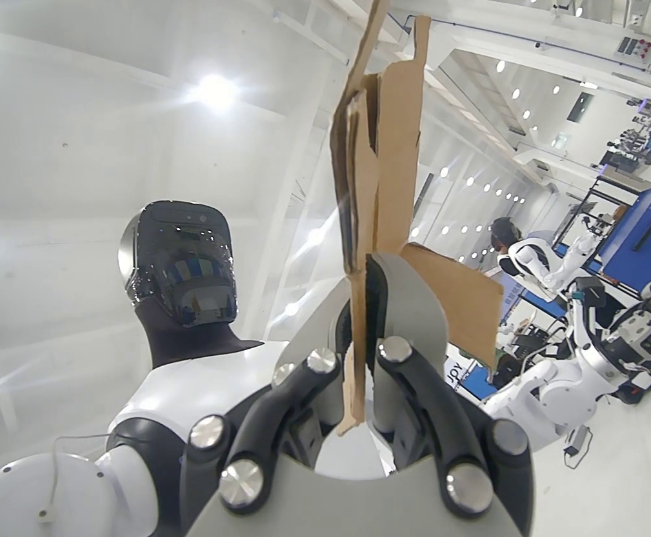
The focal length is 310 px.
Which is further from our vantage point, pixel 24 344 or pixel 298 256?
pixel 298 256

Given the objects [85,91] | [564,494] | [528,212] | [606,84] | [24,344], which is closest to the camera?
[564,494]

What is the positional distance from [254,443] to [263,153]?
16.238ft

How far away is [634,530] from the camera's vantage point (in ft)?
3.78

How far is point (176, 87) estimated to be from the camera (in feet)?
12.34

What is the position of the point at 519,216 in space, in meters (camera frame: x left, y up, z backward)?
(-4.512, 1.202, -6.811)

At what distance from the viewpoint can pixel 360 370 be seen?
10.8 cm

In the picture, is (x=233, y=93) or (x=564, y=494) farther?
(x=233, y=93)

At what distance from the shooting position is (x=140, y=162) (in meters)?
3.88

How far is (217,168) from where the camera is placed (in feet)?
14.35

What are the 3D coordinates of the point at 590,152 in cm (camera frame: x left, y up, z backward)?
(-528.9, 232.1, -568.0)

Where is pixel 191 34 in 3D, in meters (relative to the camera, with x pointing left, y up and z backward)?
(1.477, 2.599, -3.498)

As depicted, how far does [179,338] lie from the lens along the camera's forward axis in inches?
18.78

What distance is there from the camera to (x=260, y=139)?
452.7 centimetres

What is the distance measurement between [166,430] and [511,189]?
8316mm

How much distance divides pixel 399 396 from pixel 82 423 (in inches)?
233.58

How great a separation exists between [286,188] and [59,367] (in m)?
3.93

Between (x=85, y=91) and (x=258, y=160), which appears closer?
(x=85, y=91)

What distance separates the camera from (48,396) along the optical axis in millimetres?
4028

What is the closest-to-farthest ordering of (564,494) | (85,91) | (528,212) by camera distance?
(564,494)
(85,91)
(528,212)

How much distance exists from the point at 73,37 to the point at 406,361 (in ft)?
14.27

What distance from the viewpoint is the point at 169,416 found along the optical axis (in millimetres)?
338

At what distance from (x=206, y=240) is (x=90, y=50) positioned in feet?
12.86
